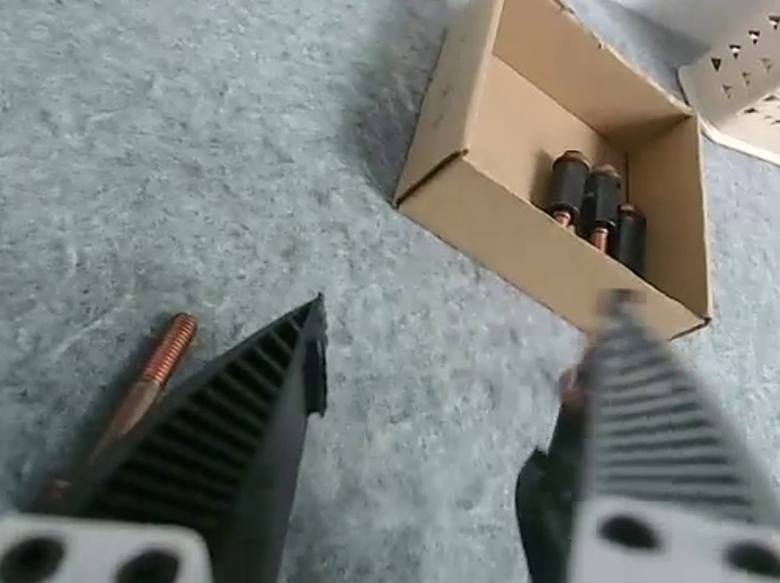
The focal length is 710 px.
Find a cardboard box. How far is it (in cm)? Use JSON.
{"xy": [524, 88], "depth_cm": 42.6}
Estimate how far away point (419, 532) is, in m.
0.25
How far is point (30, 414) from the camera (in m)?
0.21
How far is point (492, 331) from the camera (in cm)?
32.0
